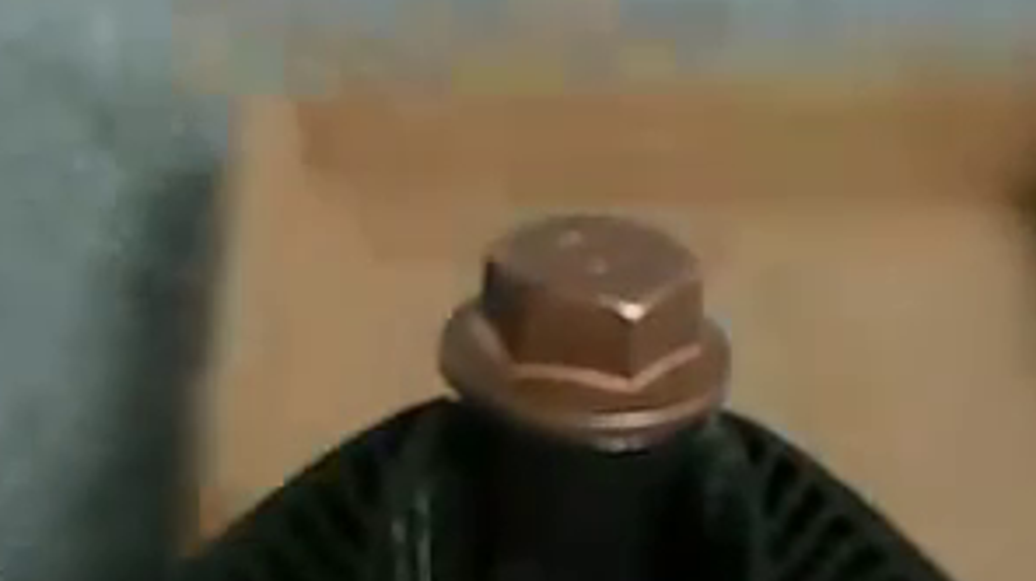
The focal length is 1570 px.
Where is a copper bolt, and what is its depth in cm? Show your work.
Position in the image: (586, 334)
Edge pixels: (449, 327), (715, 327)
Size in pixels = 715 - 449 = 266 px
True size ≈ 2.0 cm
Depth = focal length × true size / size in pixels = 1570 × 2.0 / 266 = 11.8 cm
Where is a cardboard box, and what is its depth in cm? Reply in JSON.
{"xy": [1013, 288], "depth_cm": 26.7}
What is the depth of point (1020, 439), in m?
0.25
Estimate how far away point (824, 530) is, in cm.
11.1
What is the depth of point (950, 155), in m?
0.26
